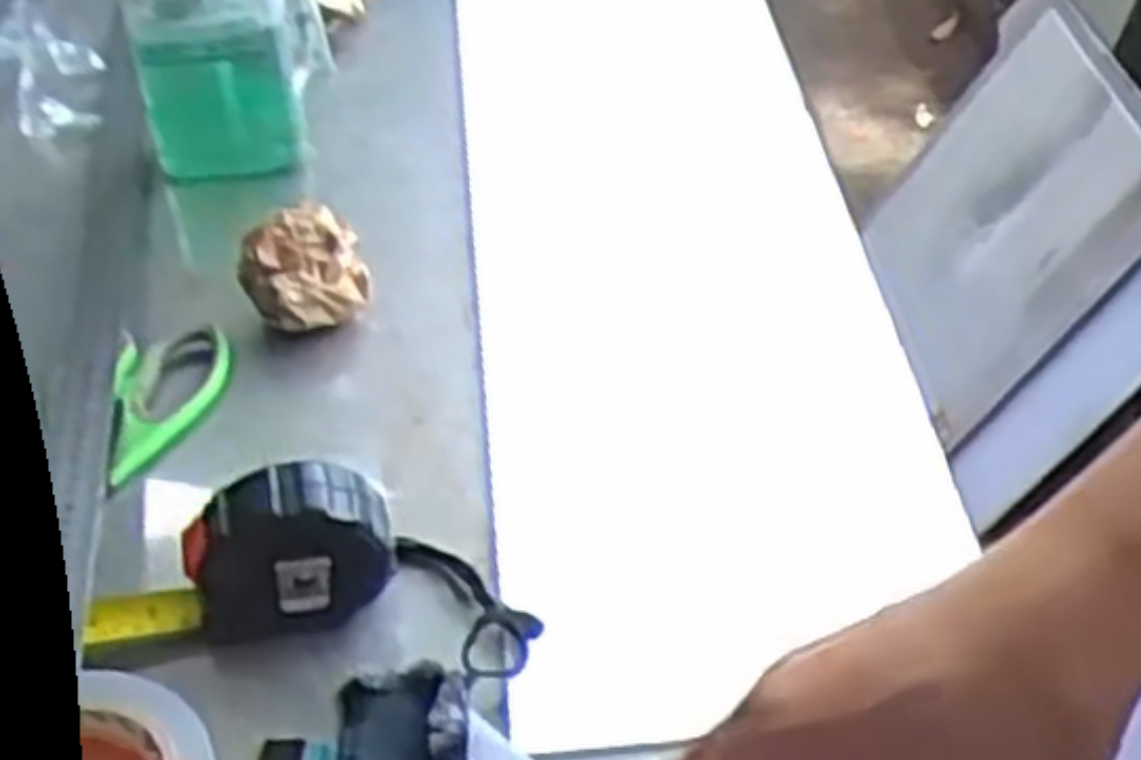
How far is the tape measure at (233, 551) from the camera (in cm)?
63.1
